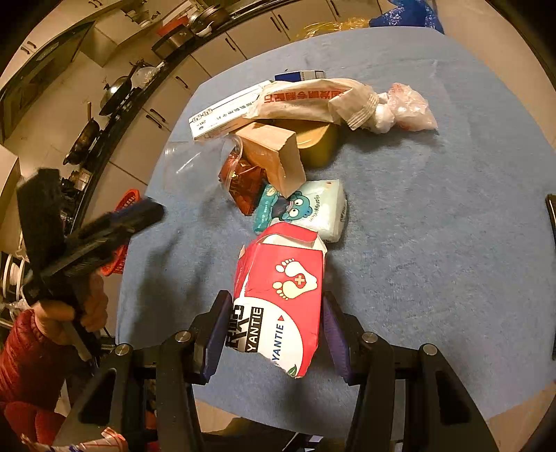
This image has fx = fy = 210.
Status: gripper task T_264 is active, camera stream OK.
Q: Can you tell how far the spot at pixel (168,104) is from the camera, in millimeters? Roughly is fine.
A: 1020
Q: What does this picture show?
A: A black gripper is over a red packet with a white paw print, near a pile of packaging on a blue-grey table in a kitchen.
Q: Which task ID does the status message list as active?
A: T_264
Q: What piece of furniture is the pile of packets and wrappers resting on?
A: A table
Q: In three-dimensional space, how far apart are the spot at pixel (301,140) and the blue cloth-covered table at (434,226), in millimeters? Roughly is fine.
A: 143
